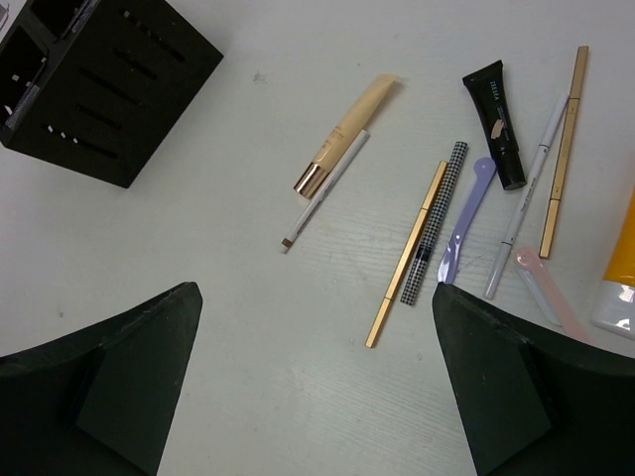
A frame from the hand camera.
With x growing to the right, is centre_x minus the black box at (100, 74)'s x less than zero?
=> No.
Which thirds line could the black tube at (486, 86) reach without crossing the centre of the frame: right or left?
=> Right.
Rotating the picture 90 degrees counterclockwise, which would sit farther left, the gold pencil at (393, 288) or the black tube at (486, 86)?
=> The black tube.
